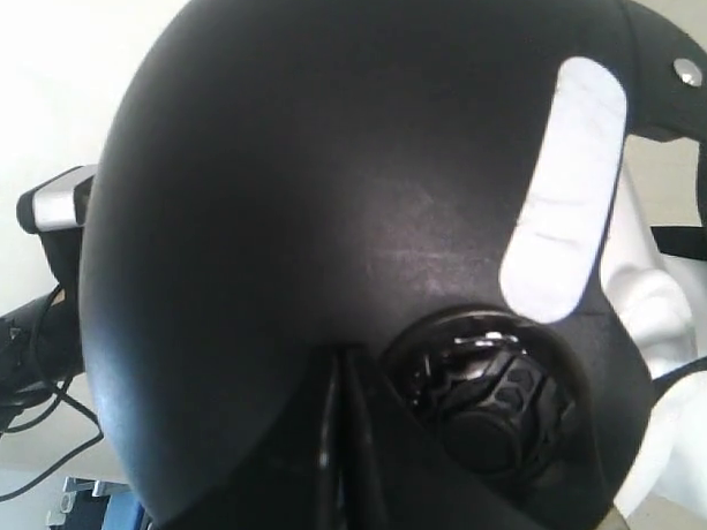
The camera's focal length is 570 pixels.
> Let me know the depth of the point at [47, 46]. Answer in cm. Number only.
72.8
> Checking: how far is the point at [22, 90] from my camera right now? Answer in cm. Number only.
74.0
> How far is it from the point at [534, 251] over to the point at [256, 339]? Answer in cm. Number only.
6.1
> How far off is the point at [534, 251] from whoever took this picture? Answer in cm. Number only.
11.9
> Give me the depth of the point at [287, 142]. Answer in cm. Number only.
11.9
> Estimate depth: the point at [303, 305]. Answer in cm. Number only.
12.0
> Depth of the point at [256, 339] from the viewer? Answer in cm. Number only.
12.3
